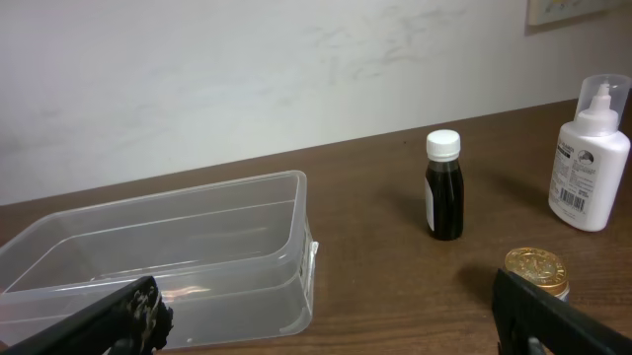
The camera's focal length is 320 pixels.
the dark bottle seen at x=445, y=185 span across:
0.036 m
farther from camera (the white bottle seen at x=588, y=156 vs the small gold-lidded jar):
The white bottle
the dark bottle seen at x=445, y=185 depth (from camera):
0.309 m
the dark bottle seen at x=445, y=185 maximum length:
0.117 m
